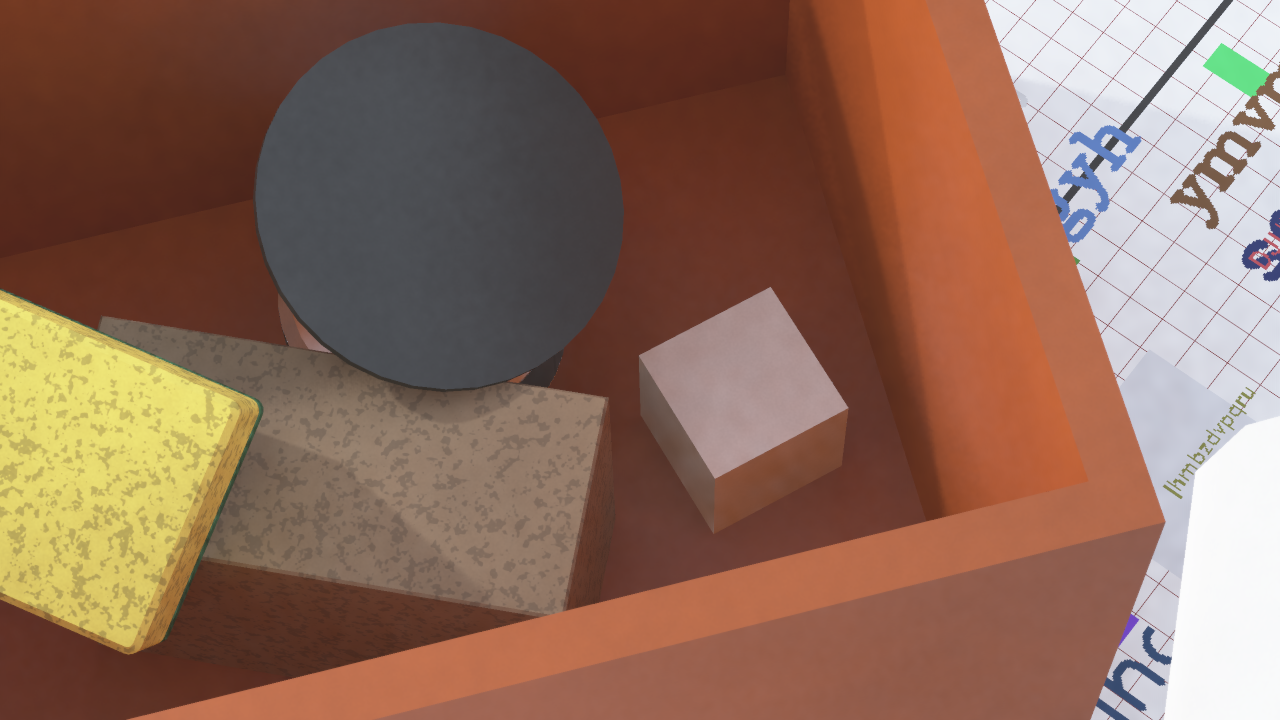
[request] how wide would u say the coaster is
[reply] 102 mm
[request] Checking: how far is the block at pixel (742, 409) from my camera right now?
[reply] 921 mm
